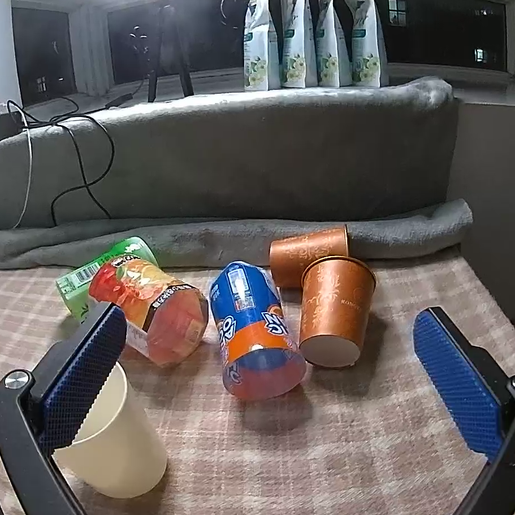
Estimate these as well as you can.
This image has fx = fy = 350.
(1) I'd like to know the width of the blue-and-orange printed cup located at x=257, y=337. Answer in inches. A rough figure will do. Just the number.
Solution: 2
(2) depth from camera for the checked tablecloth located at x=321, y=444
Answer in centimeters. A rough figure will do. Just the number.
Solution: 21
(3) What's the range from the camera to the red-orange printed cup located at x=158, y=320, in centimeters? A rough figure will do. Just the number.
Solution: 26
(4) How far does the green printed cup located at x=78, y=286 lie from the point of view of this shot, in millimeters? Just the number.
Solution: 322
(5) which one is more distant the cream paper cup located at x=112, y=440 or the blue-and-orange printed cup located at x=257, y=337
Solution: blue-and-orange printed cup
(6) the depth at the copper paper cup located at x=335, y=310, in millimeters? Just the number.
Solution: 269
